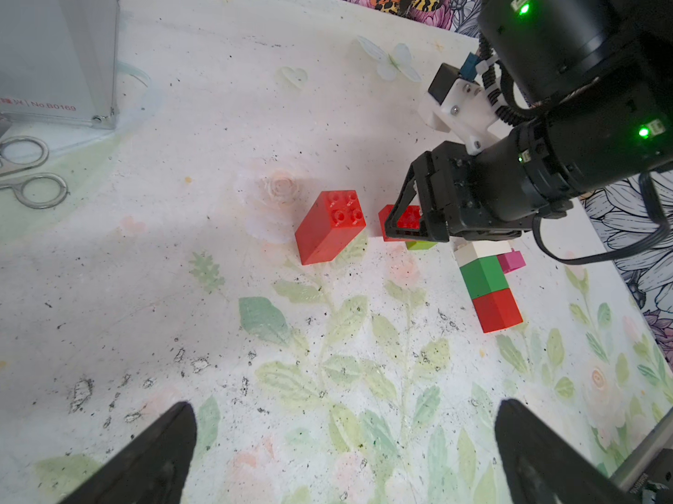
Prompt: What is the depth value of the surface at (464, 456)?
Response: 29.2 cm

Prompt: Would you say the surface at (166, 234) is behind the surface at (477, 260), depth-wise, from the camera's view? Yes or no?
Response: no

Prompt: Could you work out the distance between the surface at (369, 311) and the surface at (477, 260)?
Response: 14.6 cm

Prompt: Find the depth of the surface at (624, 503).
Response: 5.9 cm

